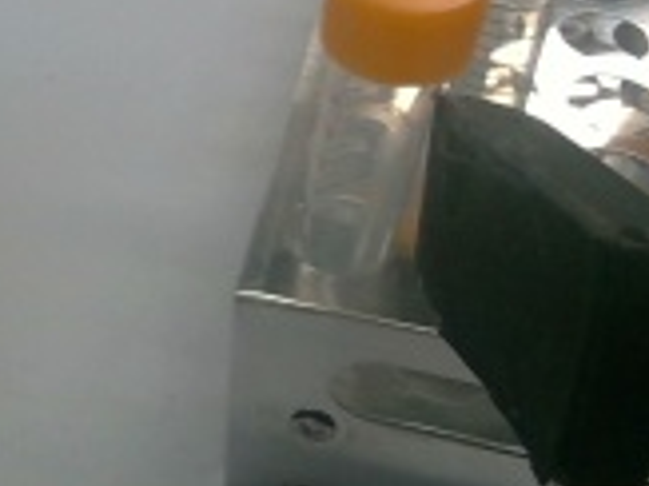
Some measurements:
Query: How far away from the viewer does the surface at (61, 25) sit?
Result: The surface at (61, 25) appears at a camera distance of 30.7 centimeters.
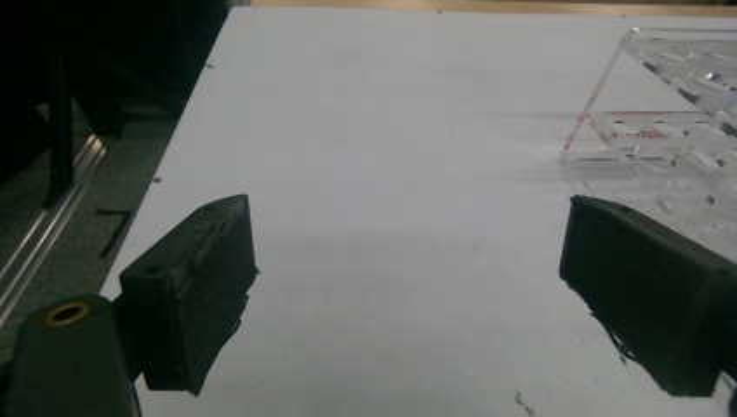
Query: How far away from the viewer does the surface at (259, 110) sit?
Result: The surface at (259, 110) appears at a camera distance of 23.8 centimeters.
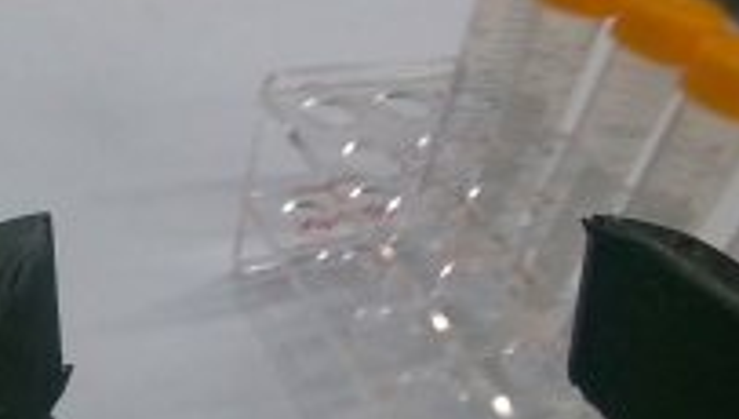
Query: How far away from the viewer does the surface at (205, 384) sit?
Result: The surface at (205, 384) appears at a camera distance of 22.3 centimeters.
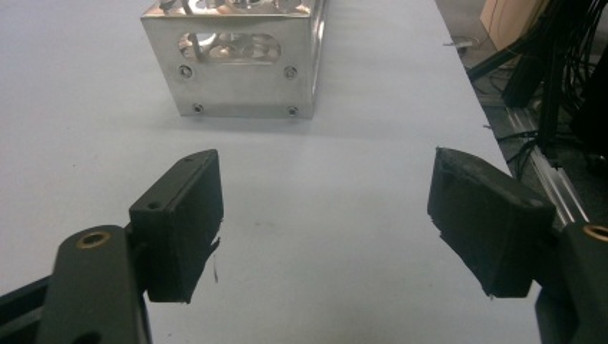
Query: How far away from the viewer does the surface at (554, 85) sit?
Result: The surface at (554, 85) appears at a camera distance of 109.5 centimeters.
